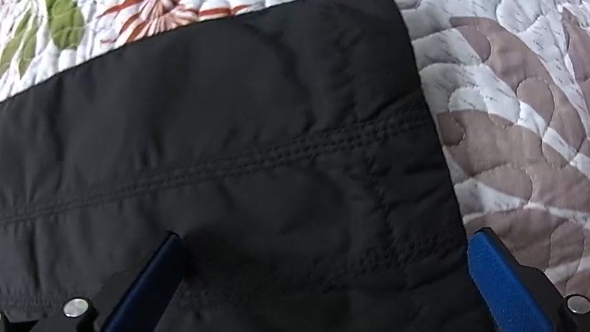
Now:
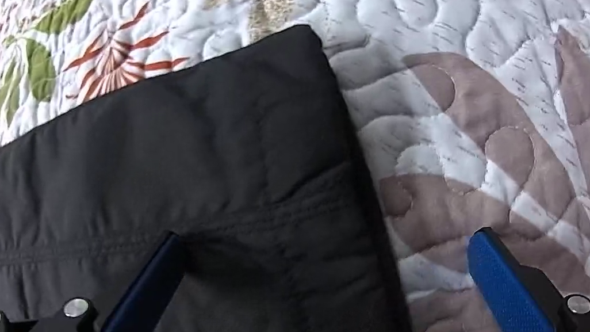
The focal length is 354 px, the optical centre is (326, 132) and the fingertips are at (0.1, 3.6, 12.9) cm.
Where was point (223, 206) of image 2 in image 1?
[306, 127]
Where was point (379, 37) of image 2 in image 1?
[429, 1]
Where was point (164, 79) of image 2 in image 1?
[228, 19]
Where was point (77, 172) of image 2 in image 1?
[122, 108]
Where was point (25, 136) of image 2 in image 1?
[45, 81]
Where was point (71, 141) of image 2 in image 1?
[114, 77]
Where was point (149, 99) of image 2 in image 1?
[215, 34]
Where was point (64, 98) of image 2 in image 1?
[97, 43]
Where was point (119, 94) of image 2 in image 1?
[177, 31]
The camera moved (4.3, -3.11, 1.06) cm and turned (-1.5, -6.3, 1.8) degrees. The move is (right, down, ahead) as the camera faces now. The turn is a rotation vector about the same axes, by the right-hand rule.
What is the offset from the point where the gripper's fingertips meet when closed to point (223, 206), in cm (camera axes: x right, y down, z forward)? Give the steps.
Match in image 1: (306, 127)
Lens distortion: small
Without the rotation = (306, 127) rotated by (1.5, 6.3, -1.8) degrees = (345, 118)
Parallax in x = 345 - 223 = 122 px
Pixels from centre = 345 - 326 = 19 px
Depth = (focal length * move right - pixels from centre * move ahead) / parallax = (354 * 4.3 - 19 * 1.06) / 122 = (1522.2 - 20.14) / 122 = 1502.06 / 122 = 12.3 cm
Right of the camera ≈ -3.8 cm
Down from the camera ≈ 2.7 cm
From the fingertips = (right, down, depth) - fingertips = (-3.8, 2.7, 12.3) - (0.1, 3.6, 12.9) = (-3.9, -0.9, -0.6) cm
Is that point where the fingertips would close? maybe
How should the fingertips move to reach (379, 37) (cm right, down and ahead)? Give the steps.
Match in image 1: (429, 1)
Lens distortion: too large to triangulate
Depth by eye ≈ 14.2 cm
Right of the camera = (x - centre x) * depth / focal length = (379 - 326) * 14.2 / 354 = 2.1 cm
Down from the camera = (y - centre y) * depth / focal length = (37 - 132) * 14.2 / 354 = -3.8 cm
From the fingertips = (right, down, depth) - fingertips = (2.1, -3.8, 14.2) - (0.1, 3.6, 12.9) = (2.0, -7.4, 1.3) cm
Is that point where the fingertips would close? no
